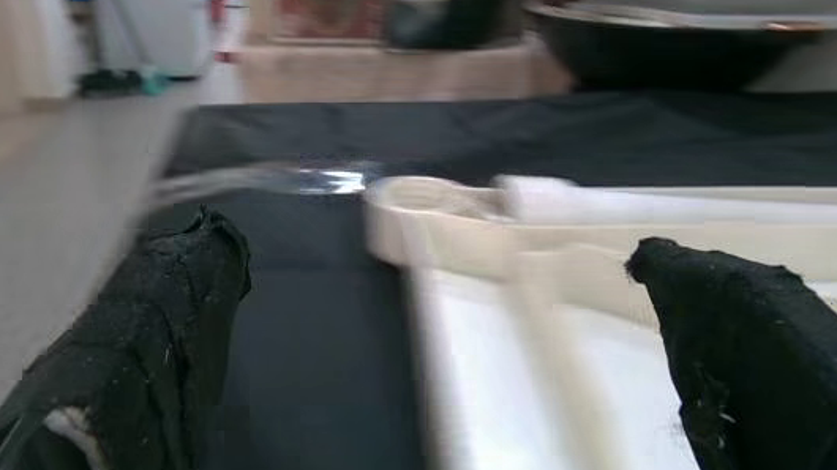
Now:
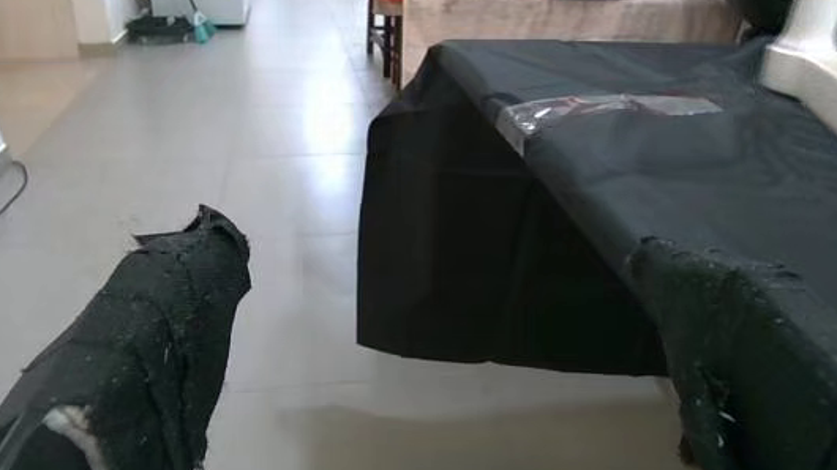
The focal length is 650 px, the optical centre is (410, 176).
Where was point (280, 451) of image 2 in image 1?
out of view
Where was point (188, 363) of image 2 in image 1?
on the gripper
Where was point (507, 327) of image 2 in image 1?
hidden
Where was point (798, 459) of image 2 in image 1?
on the gripper
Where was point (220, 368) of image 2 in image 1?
on the gripper
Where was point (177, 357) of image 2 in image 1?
on the gripper
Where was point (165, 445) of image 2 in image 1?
on the gripper
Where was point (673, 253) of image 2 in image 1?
on the gripper
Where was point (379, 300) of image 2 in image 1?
hidden
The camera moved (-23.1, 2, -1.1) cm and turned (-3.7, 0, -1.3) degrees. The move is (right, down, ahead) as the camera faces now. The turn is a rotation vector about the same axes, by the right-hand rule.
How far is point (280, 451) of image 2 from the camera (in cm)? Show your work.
In image 1: out of view, so can't triangulate
Estimated depth ≈ 91.8 cm
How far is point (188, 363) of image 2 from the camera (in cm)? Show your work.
In image 1: it moves with the camera, so can't triangulate
Estimated depth ≈ 7.8 cm
